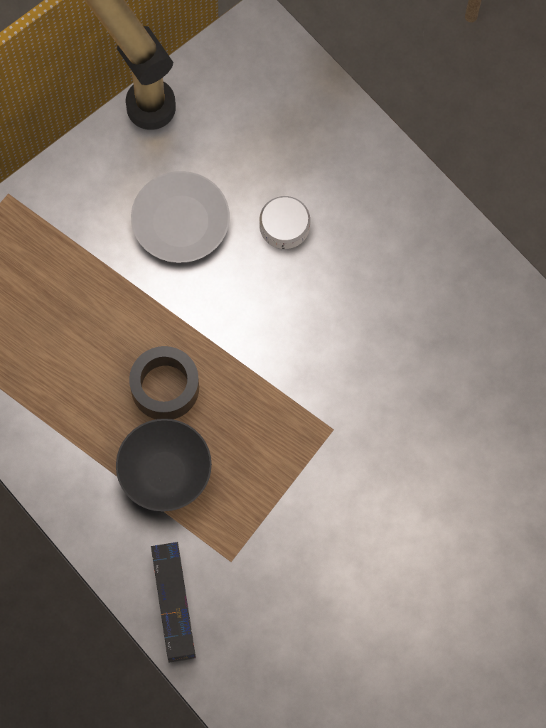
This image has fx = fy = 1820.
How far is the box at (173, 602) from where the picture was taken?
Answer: 282 centimetres
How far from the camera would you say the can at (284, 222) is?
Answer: 303 centimetres
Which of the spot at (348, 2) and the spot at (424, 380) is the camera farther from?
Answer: the spot at (348, 2)
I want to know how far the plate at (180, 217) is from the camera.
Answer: 306 centimetres
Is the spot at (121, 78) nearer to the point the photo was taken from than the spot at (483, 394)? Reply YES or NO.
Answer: NO
